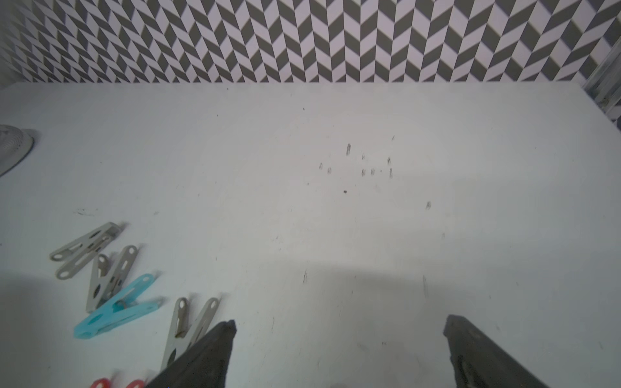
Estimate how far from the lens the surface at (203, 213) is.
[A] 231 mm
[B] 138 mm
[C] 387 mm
[A]
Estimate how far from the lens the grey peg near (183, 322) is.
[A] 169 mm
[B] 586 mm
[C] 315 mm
[A]
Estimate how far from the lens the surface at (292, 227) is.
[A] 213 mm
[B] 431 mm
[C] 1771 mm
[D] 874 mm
[A]
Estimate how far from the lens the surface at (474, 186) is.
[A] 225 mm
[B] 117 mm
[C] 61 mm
[A]
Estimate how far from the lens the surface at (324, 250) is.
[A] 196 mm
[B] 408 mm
[A]
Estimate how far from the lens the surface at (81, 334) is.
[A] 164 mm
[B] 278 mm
[A]
